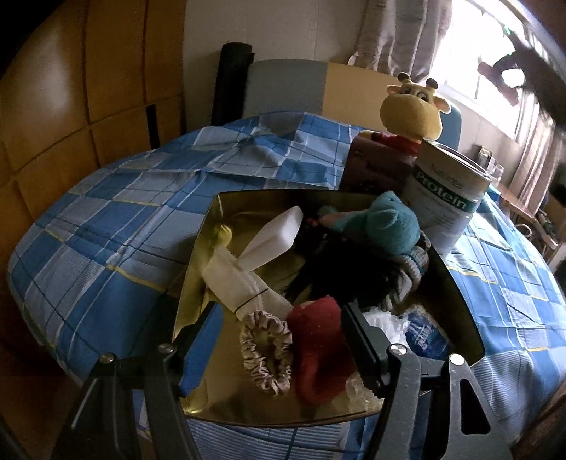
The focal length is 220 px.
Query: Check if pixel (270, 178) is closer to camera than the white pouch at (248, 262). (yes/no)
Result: No
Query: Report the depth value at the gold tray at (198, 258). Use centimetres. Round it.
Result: Roughly 22 centimetres
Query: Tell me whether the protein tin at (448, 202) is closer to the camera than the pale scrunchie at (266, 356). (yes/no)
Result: No
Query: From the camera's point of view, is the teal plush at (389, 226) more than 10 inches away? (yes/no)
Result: No
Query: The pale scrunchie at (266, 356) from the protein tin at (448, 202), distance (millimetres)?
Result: Roughly 280 millimetres
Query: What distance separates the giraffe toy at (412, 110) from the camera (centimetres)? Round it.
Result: Roughly 23 centimetres
